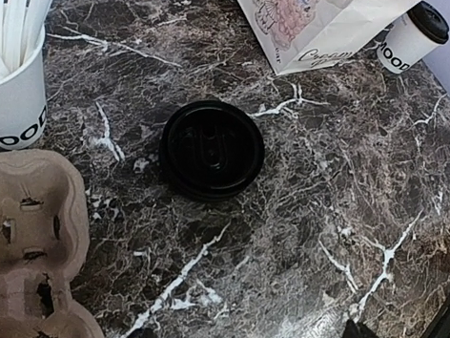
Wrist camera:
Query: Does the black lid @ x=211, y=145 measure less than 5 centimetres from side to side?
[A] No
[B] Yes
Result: A
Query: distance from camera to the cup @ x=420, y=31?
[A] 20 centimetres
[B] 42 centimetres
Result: B
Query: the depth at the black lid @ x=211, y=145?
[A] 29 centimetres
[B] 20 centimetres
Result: A
